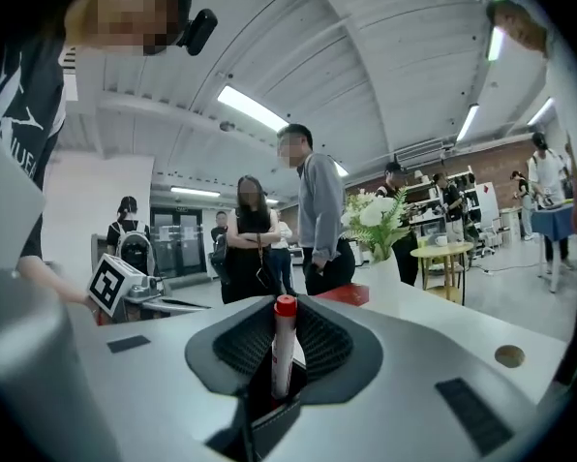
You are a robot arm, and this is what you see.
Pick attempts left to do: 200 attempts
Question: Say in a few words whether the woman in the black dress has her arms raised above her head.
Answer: No, they're folded.

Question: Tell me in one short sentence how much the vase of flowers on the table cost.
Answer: I can't tell the price of the flowers from the photo.

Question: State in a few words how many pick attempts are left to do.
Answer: 200 attempts

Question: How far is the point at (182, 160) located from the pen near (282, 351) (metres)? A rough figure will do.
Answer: 3.4 m.

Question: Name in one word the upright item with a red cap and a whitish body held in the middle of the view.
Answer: Marker

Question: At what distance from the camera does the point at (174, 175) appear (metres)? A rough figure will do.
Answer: 2.8 m.

